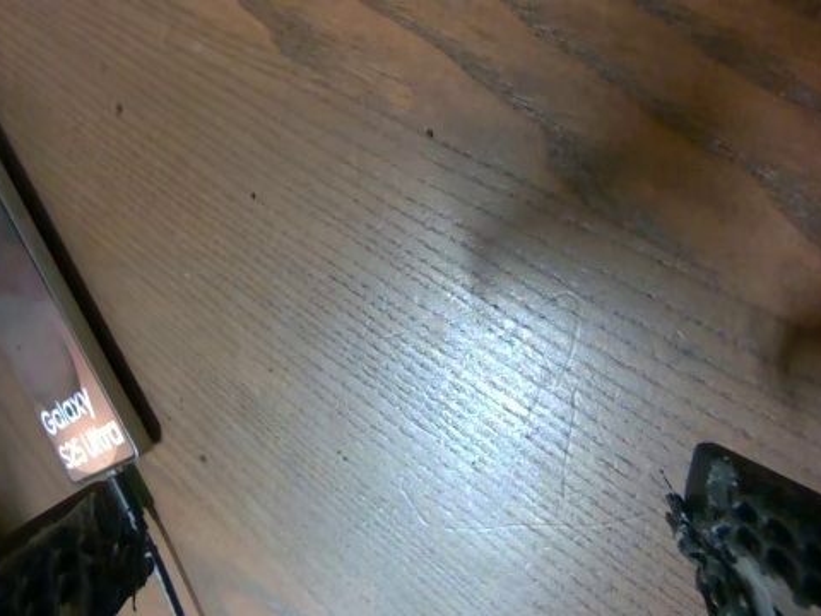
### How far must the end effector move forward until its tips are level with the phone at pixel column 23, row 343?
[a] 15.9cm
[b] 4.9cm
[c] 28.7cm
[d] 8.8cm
[a]

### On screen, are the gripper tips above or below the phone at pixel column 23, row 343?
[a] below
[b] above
[a]

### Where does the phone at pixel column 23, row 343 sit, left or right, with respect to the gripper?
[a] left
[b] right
[a]

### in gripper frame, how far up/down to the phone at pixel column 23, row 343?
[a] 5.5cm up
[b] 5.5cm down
[b]

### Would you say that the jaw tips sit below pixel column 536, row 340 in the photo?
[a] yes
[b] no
[a]

